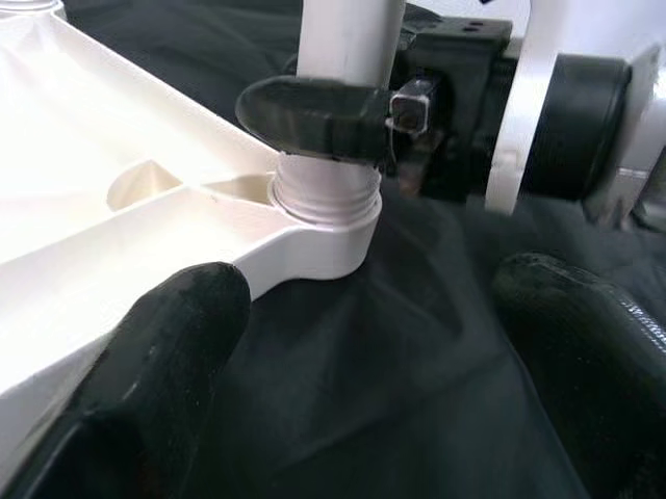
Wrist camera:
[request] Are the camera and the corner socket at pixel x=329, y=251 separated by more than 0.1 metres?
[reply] Yes
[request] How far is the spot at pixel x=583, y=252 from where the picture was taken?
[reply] Around 0.230 metres
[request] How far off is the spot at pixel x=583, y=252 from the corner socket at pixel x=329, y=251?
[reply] Around 0.148 metres
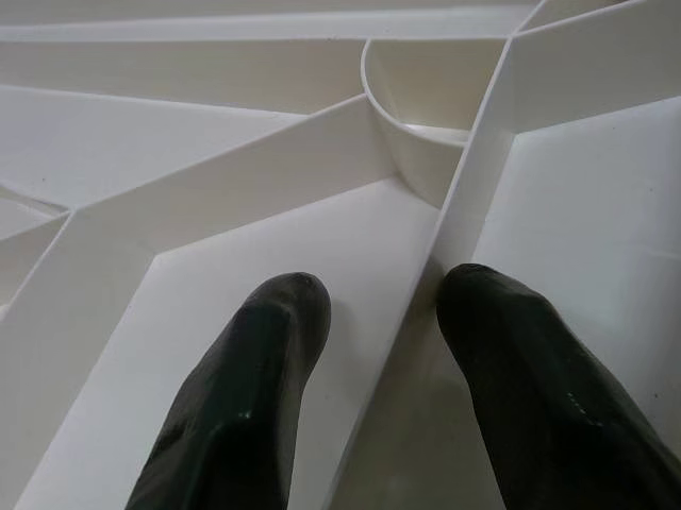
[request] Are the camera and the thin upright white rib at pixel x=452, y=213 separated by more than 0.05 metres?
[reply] Yes
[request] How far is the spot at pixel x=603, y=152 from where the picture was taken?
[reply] Around 0.117 metres
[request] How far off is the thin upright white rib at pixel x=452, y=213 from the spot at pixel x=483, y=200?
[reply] Around 0.023 metres
